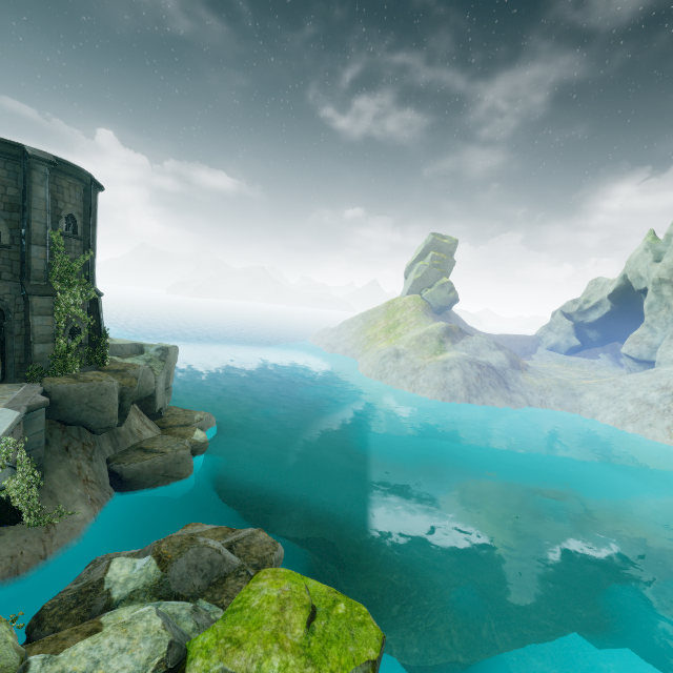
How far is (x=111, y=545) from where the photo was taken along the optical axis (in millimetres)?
13570

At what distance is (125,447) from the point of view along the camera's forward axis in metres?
17.2

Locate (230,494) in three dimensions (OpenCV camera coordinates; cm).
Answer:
(-830, 1243, 2644)

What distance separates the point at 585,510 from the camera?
2630cm

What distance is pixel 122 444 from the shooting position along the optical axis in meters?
17.1

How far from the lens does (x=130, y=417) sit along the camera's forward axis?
18.4 m

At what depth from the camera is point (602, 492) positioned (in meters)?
27.3

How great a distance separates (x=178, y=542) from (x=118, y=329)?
7957 cm

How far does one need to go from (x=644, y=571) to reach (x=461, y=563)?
10958mm

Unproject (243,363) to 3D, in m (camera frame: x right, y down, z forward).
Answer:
(-17.91, 5.16, 64.75)

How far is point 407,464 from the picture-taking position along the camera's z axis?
3058 cm

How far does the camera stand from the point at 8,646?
230 inches

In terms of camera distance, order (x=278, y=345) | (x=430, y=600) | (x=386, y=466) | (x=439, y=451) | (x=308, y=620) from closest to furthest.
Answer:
(x=308, y=620) < (x=430, y=600) < (x=386, y=466) < (x=439, y=451) < (x=278, y=345)

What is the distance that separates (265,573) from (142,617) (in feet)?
9.14

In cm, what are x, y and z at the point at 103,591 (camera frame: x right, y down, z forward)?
(-612, 670, 884)

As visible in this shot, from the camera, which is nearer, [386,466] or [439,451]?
[386,466]

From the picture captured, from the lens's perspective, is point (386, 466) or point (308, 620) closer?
point (308, 620)

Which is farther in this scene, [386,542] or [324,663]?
[386,542]

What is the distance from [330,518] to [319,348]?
141 feet

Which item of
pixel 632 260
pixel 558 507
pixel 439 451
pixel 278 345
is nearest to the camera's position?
pixel 558 507

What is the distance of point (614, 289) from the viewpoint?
187ft

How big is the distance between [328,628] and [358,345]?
182 feet

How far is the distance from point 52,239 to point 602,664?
26.6m
